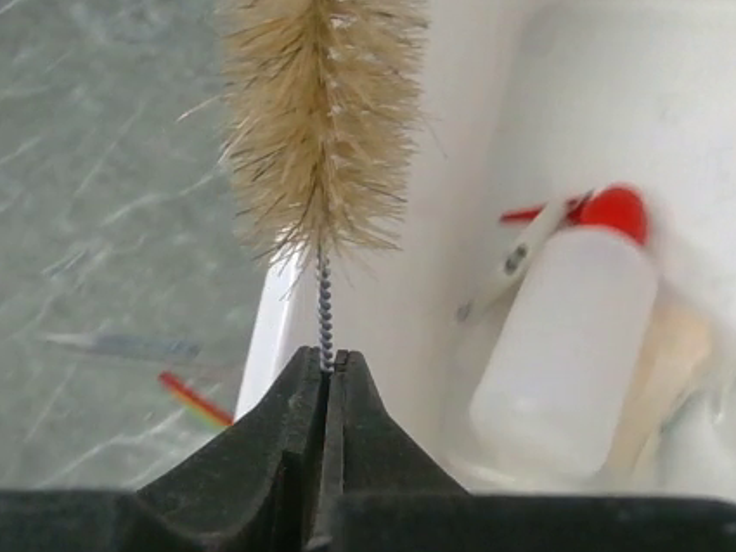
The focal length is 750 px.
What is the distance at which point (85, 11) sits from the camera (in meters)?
0.553

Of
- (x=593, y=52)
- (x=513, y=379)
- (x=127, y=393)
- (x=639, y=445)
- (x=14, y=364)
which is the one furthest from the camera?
(x=14, y=364)

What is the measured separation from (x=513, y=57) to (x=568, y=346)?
19.0 centimetres

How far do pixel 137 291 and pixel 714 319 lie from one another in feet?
1.116

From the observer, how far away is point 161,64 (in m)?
0.519

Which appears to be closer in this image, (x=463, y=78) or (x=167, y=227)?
(x=463, y=78)

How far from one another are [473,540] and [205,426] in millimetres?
438

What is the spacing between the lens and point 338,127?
10.4cm

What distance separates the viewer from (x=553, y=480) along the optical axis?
1.142 ft

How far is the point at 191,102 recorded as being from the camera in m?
0.504

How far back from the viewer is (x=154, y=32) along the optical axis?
0.528 meters

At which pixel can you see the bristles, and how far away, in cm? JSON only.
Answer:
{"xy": [324, 49], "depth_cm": 10.1}

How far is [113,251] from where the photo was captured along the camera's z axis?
49.9 cm

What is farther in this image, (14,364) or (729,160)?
(14,364)

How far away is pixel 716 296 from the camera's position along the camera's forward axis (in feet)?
1.223

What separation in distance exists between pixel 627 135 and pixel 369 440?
1.155ft

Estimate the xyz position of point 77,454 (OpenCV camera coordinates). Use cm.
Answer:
(-18.5, 11.3, 47.5)

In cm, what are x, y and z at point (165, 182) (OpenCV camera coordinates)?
(-13.5, -6.2, 49.8)
